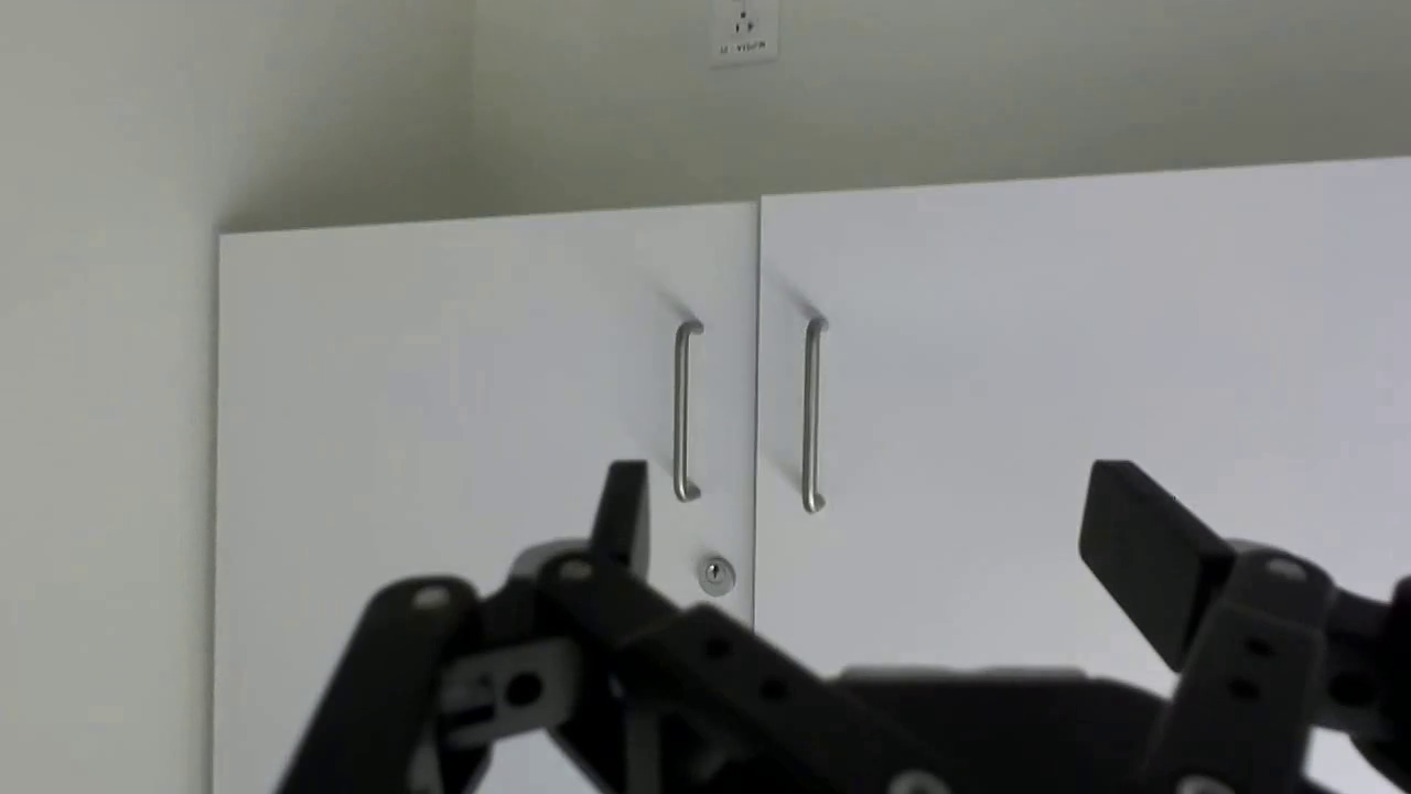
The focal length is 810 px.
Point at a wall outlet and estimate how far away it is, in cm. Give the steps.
Location: (756, 45)
Opposite edges: (712, 33), (777, 33)
Size in the image = 777 - 712 = 65 px
Actual size ≈ 7.1 cm
Distance = focal length · actual size / size in the image = 810 · 7.1 / 65 = 88.5 cm
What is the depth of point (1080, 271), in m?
0.42
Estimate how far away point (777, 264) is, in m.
0.48
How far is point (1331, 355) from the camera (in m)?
0.39
